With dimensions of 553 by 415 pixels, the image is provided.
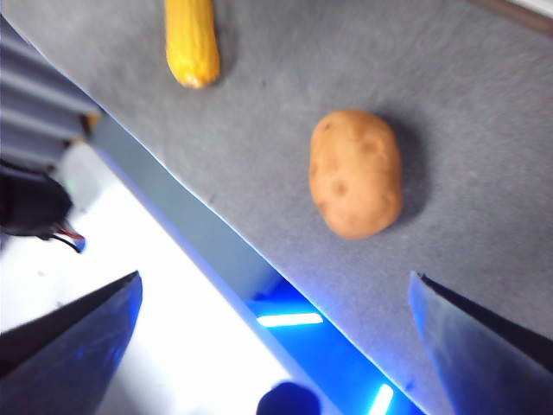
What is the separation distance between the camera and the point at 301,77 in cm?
33.9

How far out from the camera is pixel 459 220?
268mm

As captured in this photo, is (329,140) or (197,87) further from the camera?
(197,87)

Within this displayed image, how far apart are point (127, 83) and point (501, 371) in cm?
45.0

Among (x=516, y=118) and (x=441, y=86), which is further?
(x=441, y=86)

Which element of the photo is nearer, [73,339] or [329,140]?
[73,339]

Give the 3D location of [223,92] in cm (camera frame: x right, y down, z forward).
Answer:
(-5.8, -11.0, 37.4)

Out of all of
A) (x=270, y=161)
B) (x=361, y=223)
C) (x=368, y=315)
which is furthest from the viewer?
(x=270, y=161)

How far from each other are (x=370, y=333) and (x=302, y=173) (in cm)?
13.5

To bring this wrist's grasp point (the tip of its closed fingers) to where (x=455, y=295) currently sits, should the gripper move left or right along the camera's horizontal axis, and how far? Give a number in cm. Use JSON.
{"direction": "right", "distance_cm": 4.3}

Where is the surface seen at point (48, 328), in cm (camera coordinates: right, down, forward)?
(-4.5, 2.4, 7.5)

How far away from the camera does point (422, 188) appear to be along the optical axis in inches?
11.11

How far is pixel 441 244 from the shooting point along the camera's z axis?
10.68 inches

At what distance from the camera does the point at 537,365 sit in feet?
0.225

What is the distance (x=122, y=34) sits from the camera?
1.476ft

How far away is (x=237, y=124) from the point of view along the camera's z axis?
361 millimetres

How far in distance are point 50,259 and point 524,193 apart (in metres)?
0.470

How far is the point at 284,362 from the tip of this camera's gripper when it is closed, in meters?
0.211

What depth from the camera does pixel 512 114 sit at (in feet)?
0.862

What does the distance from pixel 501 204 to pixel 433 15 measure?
152 mm

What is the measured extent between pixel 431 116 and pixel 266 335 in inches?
8.48

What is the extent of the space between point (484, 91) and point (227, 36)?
0.783ft

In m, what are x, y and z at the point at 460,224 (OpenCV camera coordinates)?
(0.121, 0.012, 0.268)

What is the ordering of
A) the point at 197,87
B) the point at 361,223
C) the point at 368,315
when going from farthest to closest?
the point at 197,87
the point at 368,315
the point at 361,223

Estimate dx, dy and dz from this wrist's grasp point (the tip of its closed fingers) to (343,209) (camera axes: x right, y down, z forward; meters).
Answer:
(0.038, -0.027, 0.129)

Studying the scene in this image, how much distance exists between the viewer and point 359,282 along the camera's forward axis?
293 mm

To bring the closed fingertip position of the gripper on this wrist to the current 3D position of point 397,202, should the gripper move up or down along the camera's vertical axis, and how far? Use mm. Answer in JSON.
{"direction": "up", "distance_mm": 32}
